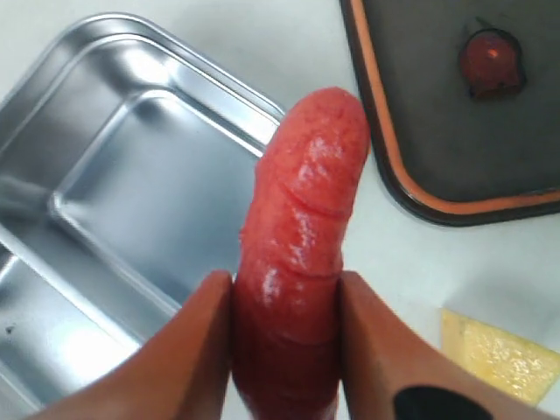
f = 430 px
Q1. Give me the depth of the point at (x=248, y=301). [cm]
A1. 9.6cm.

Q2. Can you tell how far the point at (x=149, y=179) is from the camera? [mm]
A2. 261mm.

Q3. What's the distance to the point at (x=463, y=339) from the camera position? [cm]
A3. 19.9cm.

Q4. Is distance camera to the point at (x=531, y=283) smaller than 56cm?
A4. Yes.

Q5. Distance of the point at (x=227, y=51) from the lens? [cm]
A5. 27.6cm.

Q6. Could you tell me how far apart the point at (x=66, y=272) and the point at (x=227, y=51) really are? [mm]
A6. 160mm.

